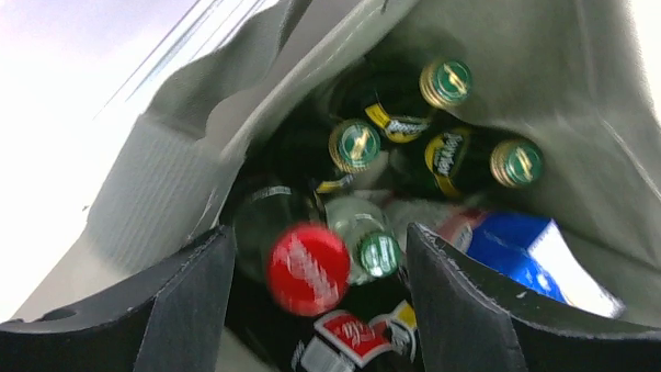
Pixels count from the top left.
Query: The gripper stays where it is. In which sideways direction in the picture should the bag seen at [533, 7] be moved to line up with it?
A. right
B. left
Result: B
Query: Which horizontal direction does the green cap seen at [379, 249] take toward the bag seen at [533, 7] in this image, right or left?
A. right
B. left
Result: A
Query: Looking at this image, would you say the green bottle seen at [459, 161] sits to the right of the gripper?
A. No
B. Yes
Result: B
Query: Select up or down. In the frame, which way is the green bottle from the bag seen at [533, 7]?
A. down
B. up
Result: A
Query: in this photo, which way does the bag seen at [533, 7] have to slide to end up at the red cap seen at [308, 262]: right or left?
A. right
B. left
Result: B
